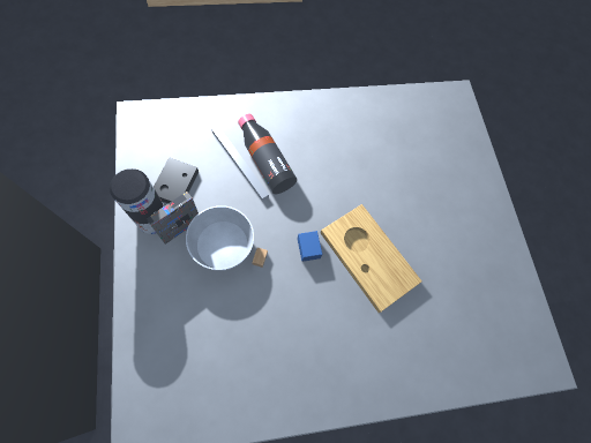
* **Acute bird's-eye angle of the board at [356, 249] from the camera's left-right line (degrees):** 56°
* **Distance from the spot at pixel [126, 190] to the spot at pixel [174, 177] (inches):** 6 inches
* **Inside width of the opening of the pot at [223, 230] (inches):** 4 inches
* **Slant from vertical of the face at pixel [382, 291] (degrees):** 90°
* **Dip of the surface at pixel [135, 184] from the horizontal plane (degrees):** 0°
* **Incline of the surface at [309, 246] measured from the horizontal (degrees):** 0°
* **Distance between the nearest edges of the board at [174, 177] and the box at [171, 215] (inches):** 1 inch
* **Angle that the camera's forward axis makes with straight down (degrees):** 21°
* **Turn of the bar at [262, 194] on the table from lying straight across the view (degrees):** 55°
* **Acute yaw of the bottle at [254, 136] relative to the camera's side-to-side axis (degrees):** 61°
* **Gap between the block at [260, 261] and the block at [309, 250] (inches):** 2 inches
